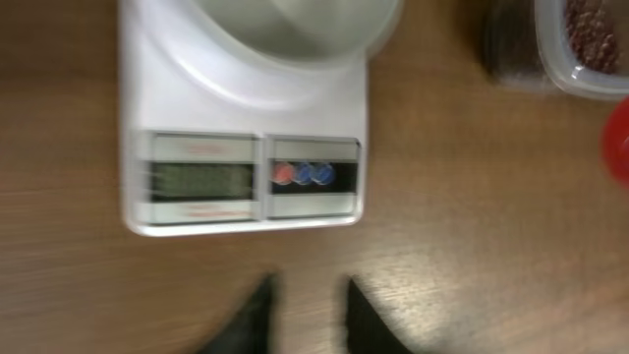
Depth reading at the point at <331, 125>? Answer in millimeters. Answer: about 222 millimetres
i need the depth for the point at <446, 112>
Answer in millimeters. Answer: about 290 millimetres
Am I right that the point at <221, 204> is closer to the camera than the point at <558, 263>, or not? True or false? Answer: true
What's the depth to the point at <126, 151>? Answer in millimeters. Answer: about 195 millimetres
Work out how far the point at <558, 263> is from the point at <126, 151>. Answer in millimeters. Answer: about 430 millimetres
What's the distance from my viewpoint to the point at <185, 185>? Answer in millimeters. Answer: about 191 millimetres
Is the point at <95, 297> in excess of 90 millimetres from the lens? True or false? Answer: true
